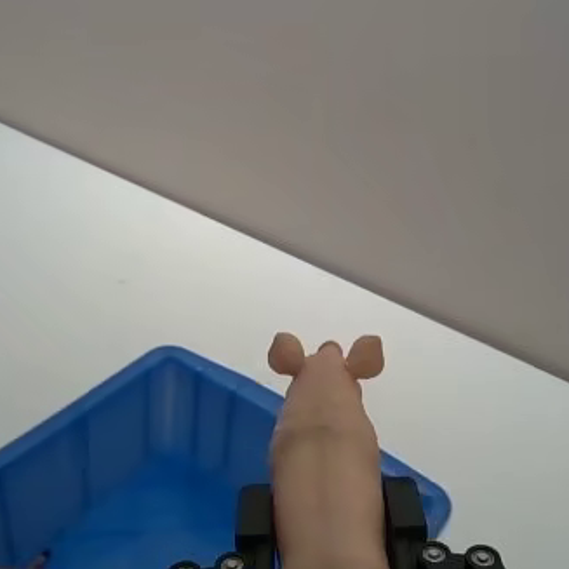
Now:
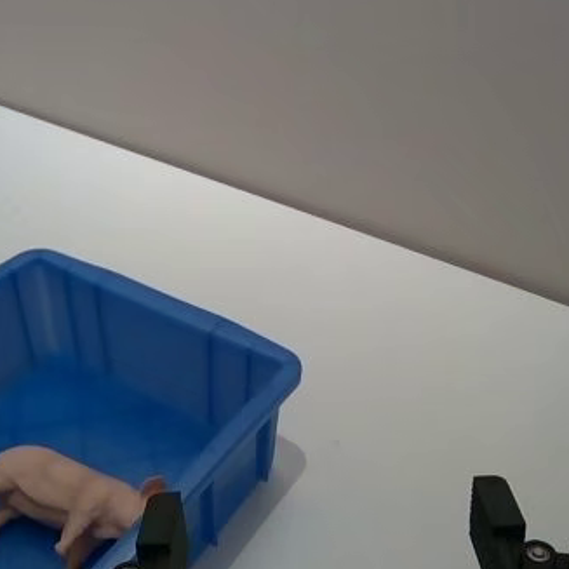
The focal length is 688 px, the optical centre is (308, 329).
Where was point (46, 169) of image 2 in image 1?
[144, 238]
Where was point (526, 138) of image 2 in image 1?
out of view
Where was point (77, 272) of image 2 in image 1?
[210, 373]
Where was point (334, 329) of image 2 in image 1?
[443, 437]
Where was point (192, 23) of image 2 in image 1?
[308, 111]
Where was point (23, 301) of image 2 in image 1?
[151, 398]
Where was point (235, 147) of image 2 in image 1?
[335, 232]
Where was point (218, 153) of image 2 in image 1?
[316, 236]
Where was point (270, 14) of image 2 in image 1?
[391, 112]
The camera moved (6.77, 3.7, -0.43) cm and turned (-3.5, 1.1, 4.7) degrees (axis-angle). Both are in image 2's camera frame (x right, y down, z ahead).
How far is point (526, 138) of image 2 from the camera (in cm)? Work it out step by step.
Same point in image 1: out of view, so can't triangulate
Estimated depth ≈ 47.2 cm
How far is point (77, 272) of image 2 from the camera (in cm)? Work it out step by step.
Same point in image 1: (210, 373)
Lens distortion: small
With the camera's turn undone = (210, 373) rotated by (3.5, -1.1, -4.7) degrees = (199, 339)
Parallax in x = 199 - 77 = 122 px
Pixels from centre = 199 - 308 = -109 px
Depth = (focal length × move right - pixels from centre × move ahead) / parallax = (688 × 6.77 - (-109) × (-0.43)) / 122 = (4657.76 - 46.87) / 122 = 4610.89 / 122 = 37.8 cm
